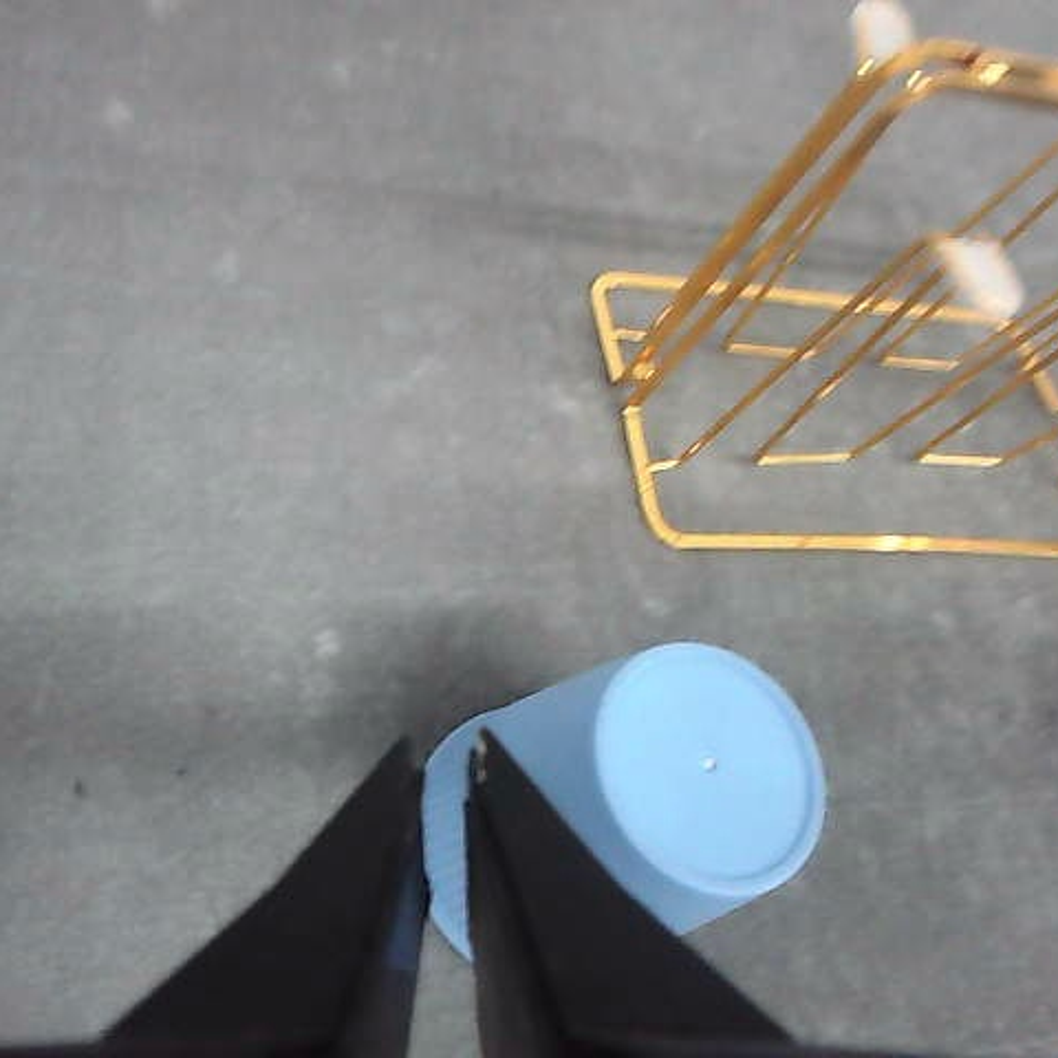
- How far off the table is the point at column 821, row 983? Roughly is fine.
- 0 centimetres.
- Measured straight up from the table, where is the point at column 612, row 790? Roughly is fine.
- 11 centimetres.
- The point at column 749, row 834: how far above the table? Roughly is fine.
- 11 centimetres.
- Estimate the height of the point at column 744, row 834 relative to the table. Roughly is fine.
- 11 centimetres.
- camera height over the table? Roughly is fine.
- 31 centimetres.
